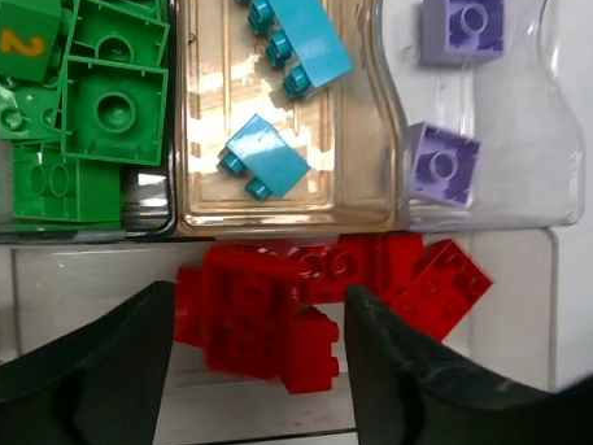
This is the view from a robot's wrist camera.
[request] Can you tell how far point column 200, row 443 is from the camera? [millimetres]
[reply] 240 mm.
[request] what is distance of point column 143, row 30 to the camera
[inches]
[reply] 7.1 in.
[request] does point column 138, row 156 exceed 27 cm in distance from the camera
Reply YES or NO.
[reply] NO.
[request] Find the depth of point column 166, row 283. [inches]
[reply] 5.7 in.
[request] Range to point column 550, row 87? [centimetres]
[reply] 27.2 cm.
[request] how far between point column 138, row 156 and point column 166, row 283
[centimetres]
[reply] 5.0 cm.
